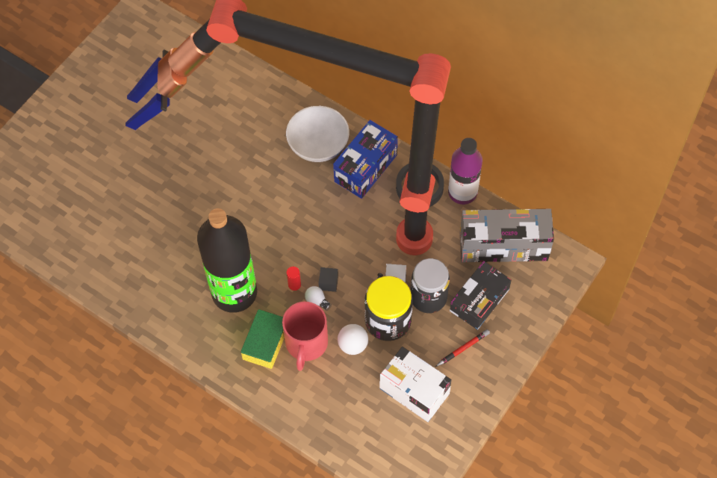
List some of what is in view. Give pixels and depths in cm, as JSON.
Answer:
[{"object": "bulb", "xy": [317, 297], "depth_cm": 248.9}, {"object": "mug", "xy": [305, 331], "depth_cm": 248.6}]

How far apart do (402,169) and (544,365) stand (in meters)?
0.932

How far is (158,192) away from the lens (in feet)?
8.623

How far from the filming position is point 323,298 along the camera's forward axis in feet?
8.183

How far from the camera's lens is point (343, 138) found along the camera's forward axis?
8.703ft

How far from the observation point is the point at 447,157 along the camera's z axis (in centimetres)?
318.7

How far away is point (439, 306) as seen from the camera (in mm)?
2484

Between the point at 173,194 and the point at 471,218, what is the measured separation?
59.8cm

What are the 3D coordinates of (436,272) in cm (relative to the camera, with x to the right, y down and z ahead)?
(14.3, 6.2, 242.5)

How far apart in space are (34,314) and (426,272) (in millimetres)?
1382

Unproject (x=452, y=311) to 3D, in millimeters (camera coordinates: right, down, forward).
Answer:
(177, 138, 2501)

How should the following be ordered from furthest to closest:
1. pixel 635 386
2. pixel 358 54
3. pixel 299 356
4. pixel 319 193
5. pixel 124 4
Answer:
pixel 635 386 → pixel 124 4 → pixel 319 193 → pixel 299 356 → pixel 358 54

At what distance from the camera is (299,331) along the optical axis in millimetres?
2487

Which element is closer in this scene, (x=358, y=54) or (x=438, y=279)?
(x=358, y=54)

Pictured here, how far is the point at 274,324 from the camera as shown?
2456 mm

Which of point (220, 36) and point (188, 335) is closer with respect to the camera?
point (220, 36)

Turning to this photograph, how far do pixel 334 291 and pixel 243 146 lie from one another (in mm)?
374

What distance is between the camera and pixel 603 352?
10.993ft
